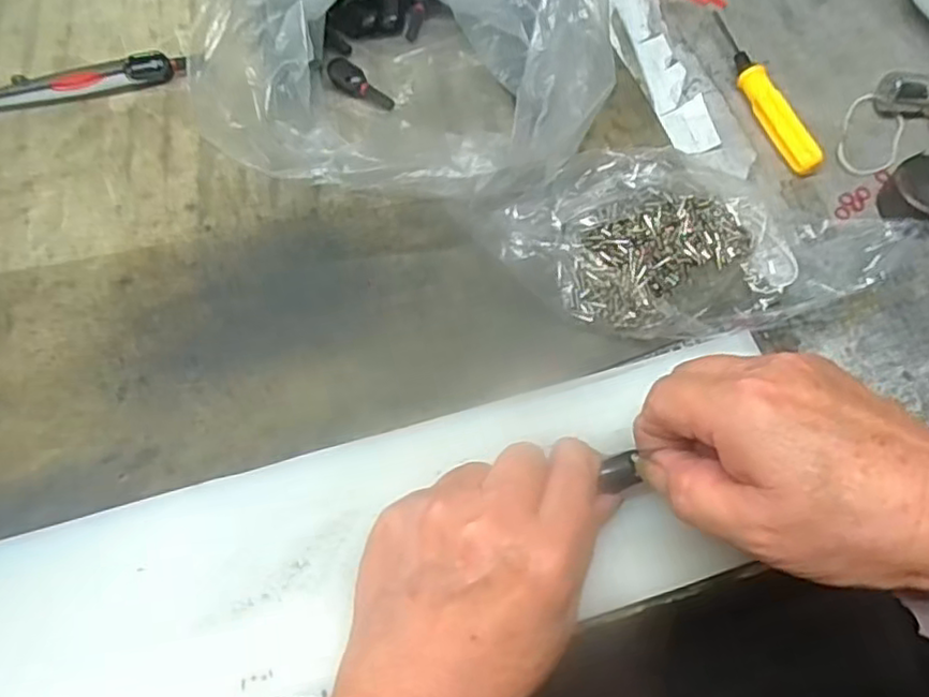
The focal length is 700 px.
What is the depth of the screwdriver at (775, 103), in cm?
38.7
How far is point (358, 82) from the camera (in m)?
0.38
